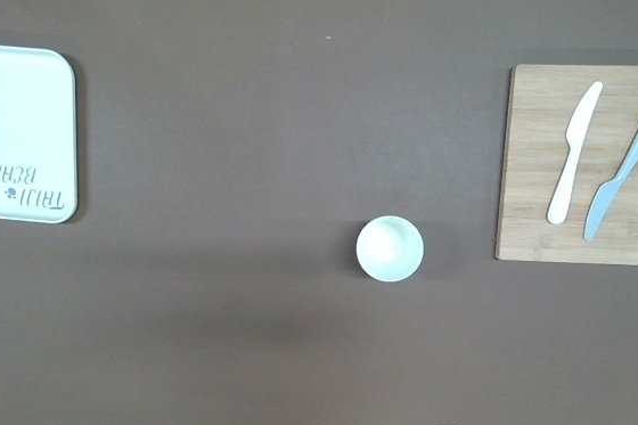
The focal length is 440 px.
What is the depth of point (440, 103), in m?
0.553
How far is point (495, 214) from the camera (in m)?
0.574
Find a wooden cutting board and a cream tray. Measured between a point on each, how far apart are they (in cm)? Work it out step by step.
Wooden cutting board: pixel (603, 158), depth ≈ 54.2 cm
Cream tray: pixel (21, 113), depth ≈ 57.7 cm
Offset across the image ≈ 75.1 cm
Depth offset = 57.7 − 54.2 = 3.5 cm
Distance = √(offset across the image² + depth offset²) = √(75.1² + 3.5²) = 75.2 cm
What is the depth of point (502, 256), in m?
0.569
